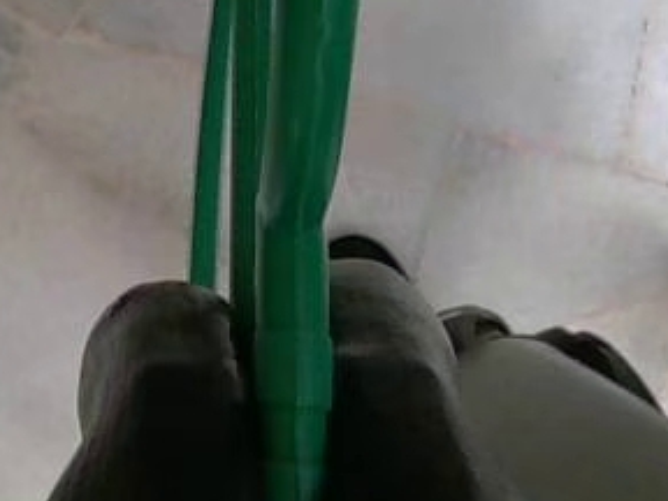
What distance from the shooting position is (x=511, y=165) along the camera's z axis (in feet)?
2.07

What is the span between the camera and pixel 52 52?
1.995 feet

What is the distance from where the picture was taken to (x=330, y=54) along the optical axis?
0.07m

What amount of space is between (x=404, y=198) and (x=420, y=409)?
0.56m

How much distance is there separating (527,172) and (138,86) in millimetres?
260

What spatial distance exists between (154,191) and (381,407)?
56.7 centimetres

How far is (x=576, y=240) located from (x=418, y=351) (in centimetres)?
58.4

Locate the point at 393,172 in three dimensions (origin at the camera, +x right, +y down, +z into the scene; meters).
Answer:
(0.036, -0.051, 0.626)

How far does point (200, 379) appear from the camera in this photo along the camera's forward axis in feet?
0.22

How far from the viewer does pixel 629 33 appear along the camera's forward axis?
63.3cm

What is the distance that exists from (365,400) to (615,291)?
60.1 cm

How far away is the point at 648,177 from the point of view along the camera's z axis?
639mm

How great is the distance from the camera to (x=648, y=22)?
0.63 metres

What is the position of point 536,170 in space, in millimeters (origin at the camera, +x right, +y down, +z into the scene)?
(128, -52, 633)

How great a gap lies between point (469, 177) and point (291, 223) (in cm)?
56.9

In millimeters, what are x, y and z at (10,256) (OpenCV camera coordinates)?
(-220, 4, 615)

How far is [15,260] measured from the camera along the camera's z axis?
615 mm

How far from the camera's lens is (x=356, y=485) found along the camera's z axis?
2.40 inches
